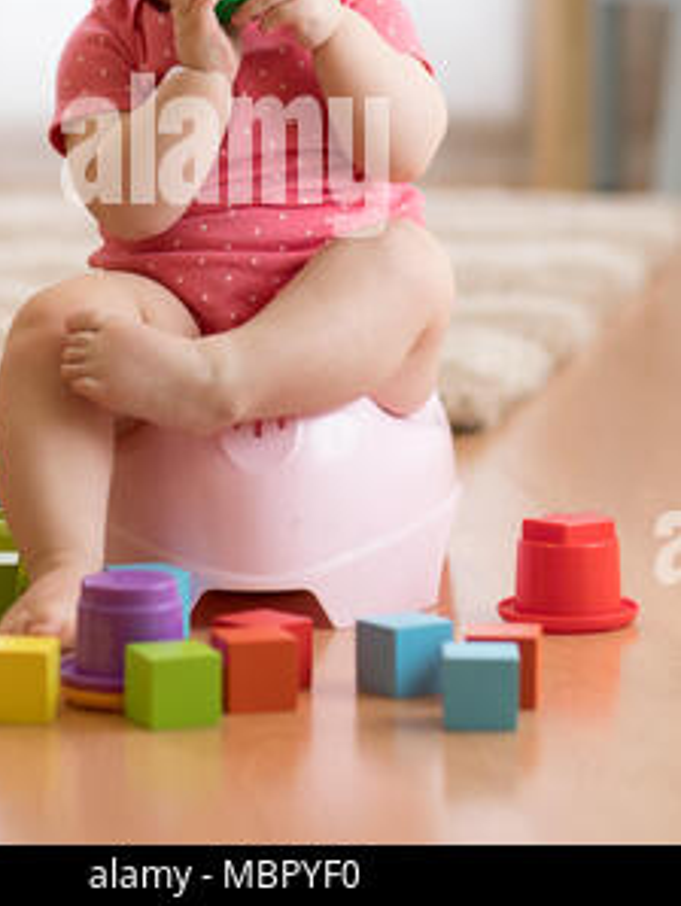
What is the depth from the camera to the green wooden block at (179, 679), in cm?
220.2
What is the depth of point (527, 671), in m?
2.244
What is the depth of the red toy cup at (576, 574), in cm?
240.3
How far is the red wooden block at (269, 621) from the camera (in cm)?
227.6
